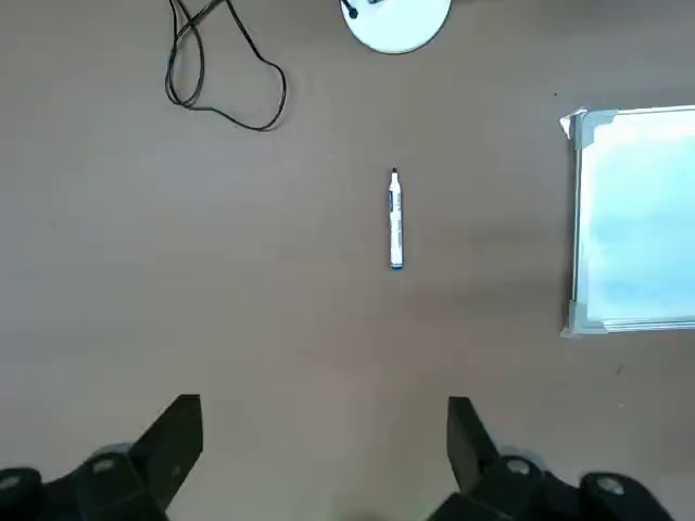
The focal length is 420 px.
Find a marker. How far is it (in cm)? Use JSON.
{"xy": [395, 224], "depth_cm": 57.1}
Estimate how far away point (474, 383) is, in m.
0.609
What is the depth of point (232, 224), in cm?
59.1
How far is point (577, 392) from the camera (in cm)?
60.3
